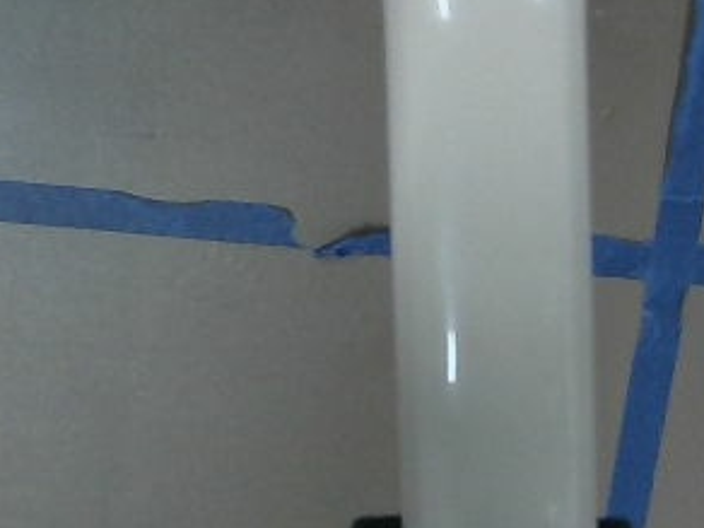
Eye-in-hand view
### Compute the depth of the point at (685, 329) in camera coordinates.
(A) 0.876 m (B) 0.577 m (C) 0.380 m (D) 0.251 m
D

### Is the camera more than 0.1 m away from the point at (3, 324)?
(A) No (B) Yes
B

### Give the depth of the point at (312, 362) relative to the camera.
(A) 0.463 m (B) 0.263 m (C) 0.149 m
B

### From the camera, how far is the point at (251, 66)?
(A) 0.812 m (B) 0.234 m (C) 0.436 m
B

